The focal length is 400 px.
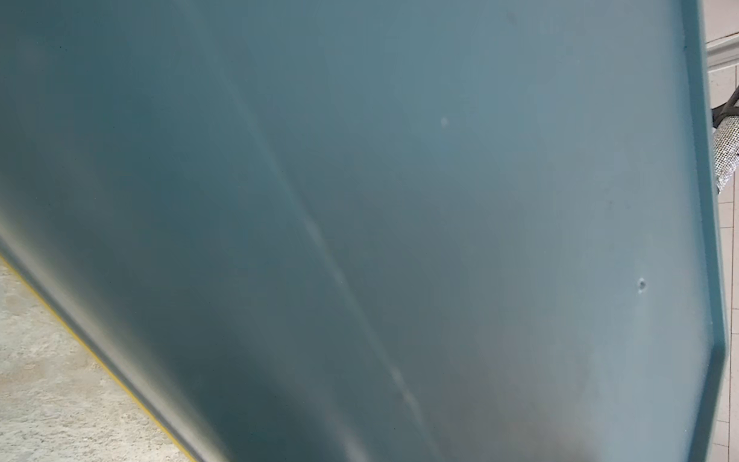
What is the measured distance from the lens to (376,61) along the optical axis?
0.051 m

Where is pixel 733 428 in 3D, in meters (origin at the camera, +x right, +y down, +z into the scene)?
(0.707, 0.357, 0.657)

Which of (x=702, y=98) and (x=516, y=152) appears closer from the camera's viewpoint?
(x=516, y=152)

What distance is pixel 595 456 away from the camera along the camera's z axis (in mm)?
89

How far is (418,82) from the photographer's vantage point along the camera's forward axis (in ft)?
0.175

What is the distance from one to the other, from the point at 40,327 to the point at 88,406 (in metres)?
0.040

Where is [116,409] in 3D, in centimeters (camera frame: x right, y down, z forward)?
(-12.0, 8.2, 21.2)

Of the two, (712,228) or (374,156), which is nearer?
(374,156)

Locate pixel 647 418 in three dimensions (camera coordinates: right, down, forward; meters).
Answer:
(0.085, 0.054, 0.108)

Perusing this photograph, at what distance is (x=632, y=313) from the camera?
0.100m

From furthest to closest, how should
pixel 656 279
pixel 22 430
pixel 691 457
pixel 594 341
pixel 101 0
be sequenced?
pixel 22 430 > pixel 691 457 > pixel 656 279 > pixel 594 341 > pixel 101 0

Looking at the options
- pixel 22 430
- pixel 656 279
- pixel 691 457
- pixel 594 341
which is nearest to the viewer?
pixel 594 341

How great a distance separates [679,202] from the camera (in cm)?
12.4

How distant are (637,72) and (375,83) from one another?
8.5 cm

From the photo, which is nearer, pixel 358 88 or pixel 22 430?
pixel 358 88

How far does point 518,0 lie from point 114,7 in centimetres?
5.4

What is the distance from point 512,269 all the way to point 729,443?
38.59 inches

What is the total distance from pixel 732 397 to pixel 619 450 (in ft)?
2.886

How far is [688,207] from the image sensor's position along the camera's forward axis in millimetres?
130

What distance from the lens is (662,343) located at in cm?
11.5

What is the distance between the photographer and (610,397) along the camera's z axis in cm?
9.3

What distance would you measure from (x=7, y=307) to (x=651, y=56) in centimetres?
25.4

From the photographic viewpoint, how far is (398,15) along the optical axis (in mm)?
51
